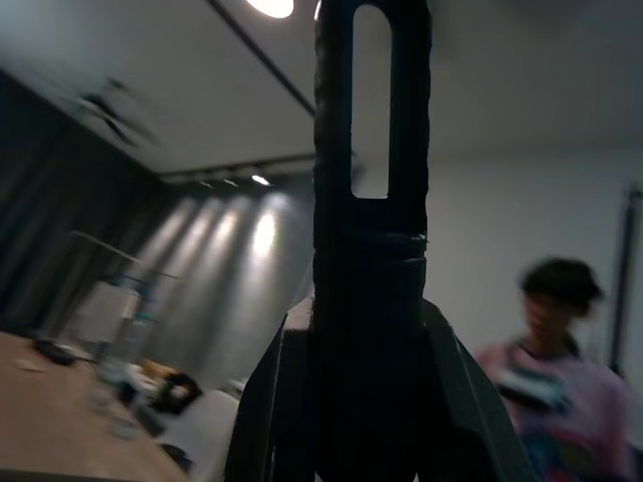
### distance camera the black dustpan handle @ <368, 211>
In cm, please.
7.4 cm

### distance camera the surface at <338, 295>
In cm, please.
7.5 cm

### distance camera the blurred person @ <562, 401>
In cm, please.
107.3 cm

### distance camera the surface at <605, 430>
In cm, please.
100.8 cm

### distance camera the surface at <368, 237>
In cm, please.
7.3 cm

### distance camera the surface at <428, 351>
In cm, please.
7.6 cm

